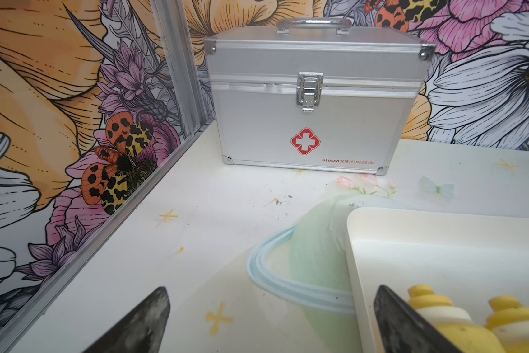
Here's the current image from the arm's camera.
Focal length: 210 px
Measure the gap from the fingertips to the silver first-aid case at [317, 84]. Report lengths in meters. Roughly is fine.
Distance from the claw tips to the silver first-aid case is estimated at 0.22 m.
